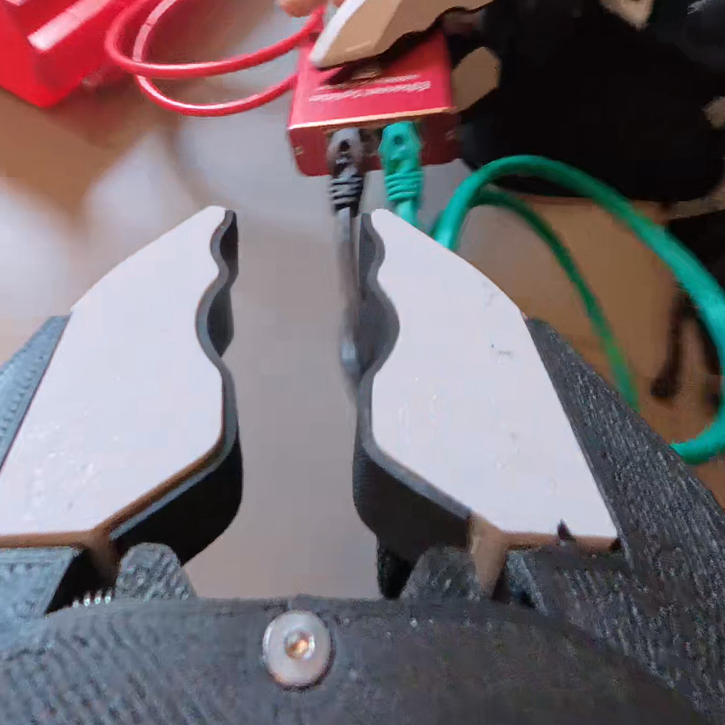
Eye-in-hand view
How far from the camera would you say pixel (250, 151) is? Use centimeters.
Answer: Approximately 31.5cm
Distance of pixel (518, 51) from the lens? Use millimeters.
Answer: Approximately 244mm
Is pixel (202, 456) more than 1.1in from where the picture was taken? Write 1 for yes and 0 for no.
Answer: 1
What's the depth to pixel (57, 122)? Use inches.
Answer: Approximately 11.5in
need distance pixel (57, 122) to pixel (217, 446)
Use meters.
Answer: Approximately 0.307m
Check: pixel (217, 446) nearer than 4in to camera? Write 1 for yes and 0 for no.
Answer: 1
